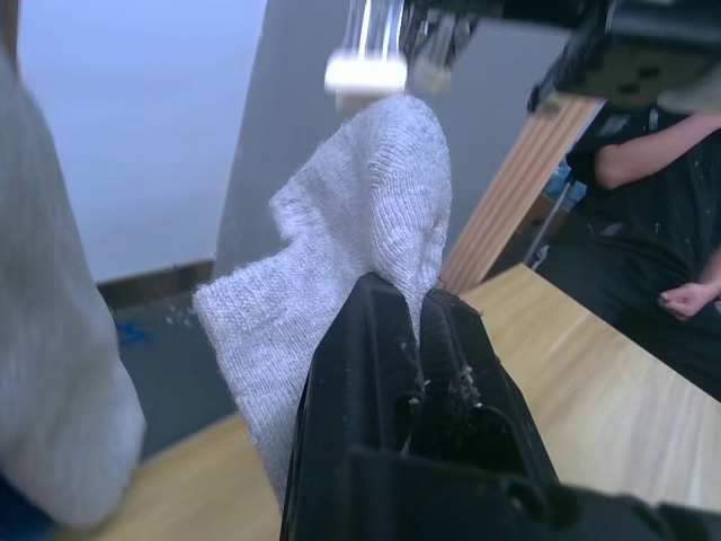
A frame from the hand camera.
closest to lens, the point at (630, 363) or the point at (285, 213)	The point at (285, 213)
line length the point at (276, 345) to the point at (558, 96)	0.119 meters
shallower of the point at (587, 61) and the point at (276, 345)	The point at (276, 345)
the point at (301, 304) camera distance	0.104 meters
the point at (375, 151) depth	0.100 meters
distance camera to the point at (558, 96)	0.141 meters
